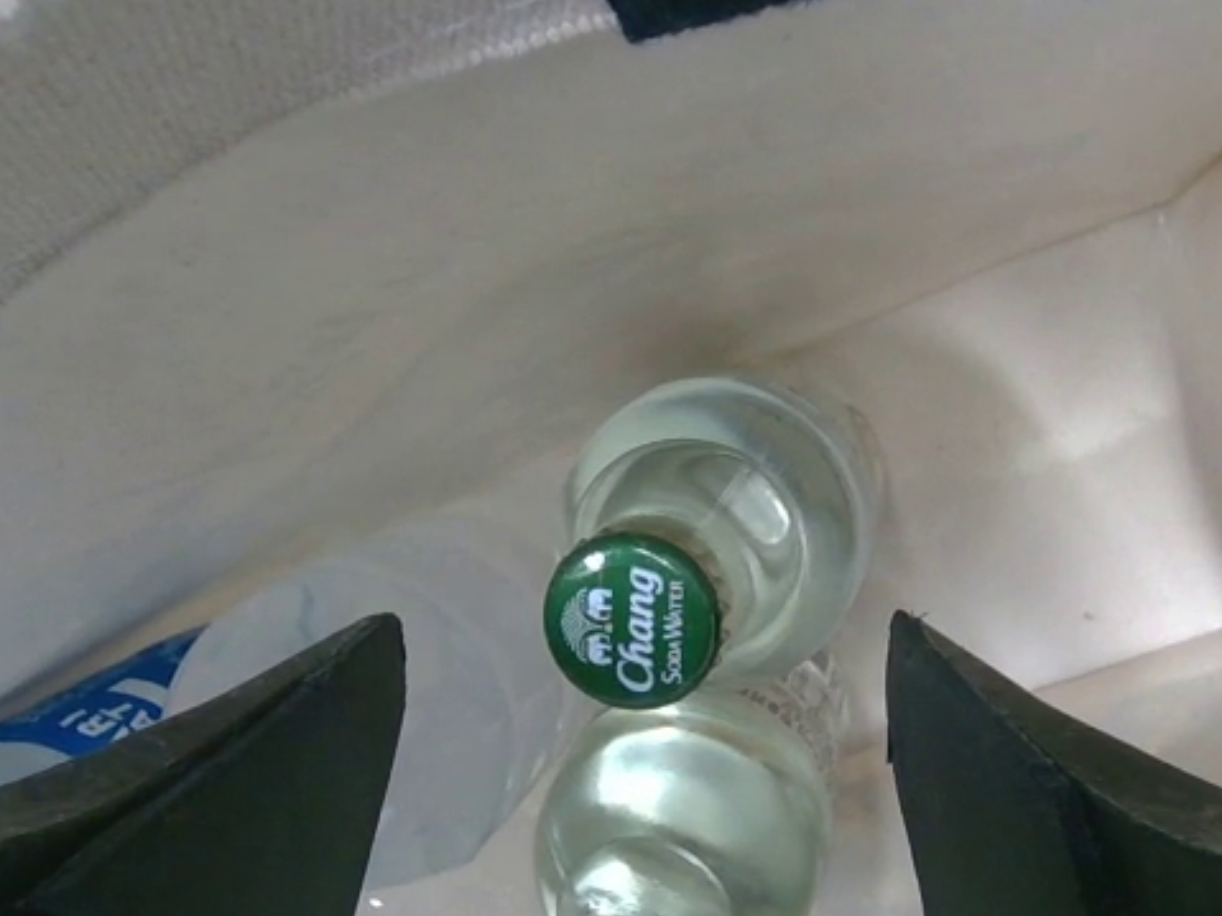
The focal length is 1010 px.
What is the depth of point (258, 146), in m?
0.077
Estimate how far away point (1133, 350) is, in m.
0.277
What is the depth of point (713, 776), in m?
0.207
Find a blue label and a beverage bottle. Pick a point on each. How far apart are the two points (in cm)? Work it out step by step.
Blue label: pixel (121, 697), depth ≈ 20.0 cm
Beverage bottle: pixel (687, 812), depth ≈ 20.1 cm
Gap in the image plane ≈ 11.6 cm
Depth gap = 20.1 − 20.0 = 0.1 cm
Total distance = √(gap in the image plane² + depth gap²) = √(11.6² + 0.1²) = 11.6 cm
